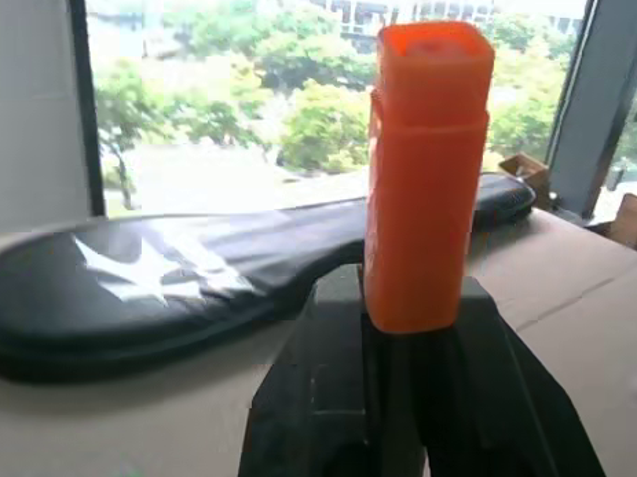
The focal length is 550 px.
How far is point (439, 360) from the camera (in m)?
0.070
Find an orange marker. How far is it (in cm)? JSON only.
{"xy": [429, 117], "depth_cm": 6.0}
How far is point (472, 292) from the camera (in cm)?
7.7
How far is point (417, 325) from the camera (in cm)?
7.0
